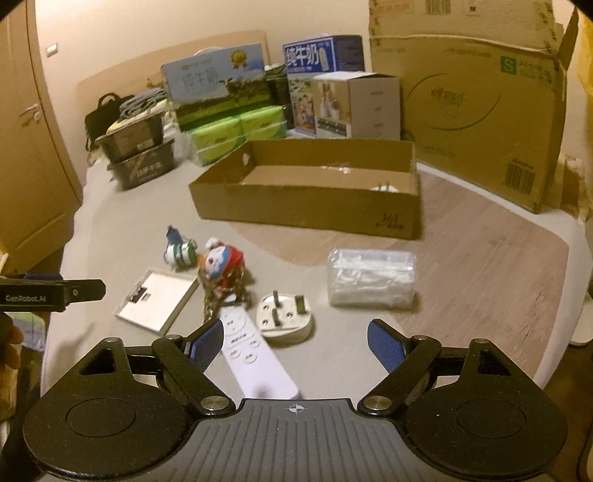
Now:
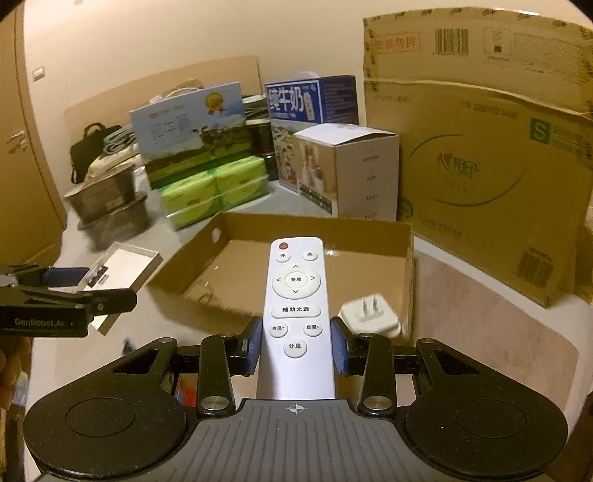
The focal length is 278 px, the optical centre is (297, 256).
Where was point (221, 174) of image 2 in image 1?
[245, 117]
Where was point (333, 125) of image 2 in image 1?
[345, 72]
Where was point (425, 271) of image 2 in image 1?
[427, 184]
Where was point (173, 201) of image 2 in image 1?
[202, 138]
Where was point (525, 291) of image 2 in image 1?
[514, 199]
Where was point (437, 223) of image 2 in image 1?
[435, 148]
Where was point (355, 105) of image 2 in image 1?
[362, 58]
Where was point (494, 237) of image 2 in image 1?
[483, 153]
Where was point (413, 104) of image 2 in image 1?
[410, 53]
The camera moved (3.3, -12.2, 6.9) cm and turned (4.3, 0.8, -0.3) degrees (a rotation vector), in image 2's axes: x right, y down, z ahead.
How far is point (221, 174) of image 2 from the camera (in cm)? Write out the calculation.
In image 1: (245, 117)
Lens distortion: too large to triangulate
Depth by eye ≈ 60.4 cm
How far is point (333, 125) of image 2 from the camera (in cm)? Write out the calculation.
In image 1: (345, 72)
Lens distortion: too large to triangulate
Depth by eye ≈ 45.2 cm
